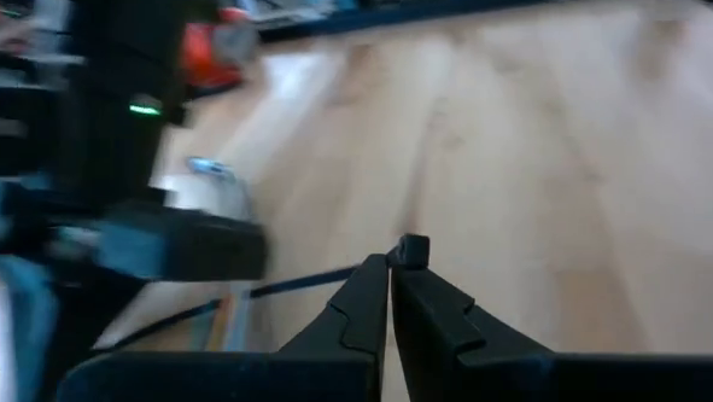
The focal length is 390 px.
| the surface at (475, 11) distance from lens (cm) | 48.8 |
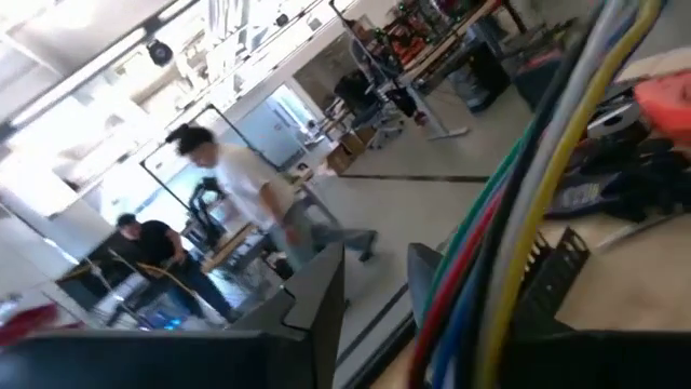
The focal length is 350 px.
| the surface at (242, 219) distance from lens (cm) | 305.7 |
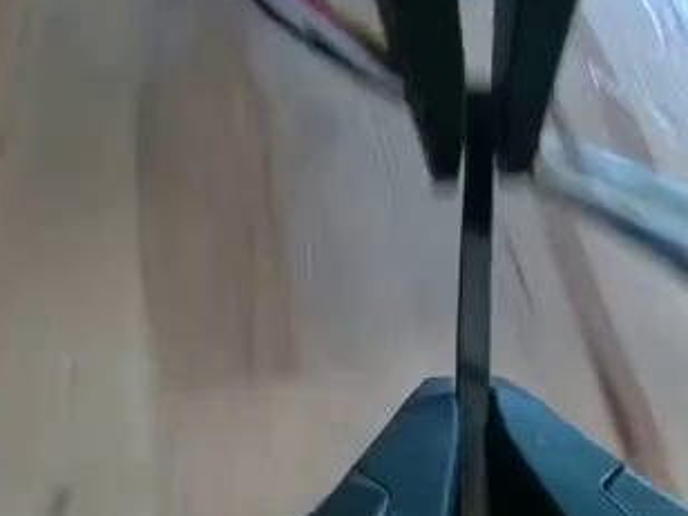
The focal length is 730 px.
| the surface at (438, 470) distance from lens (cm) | 7.1 |
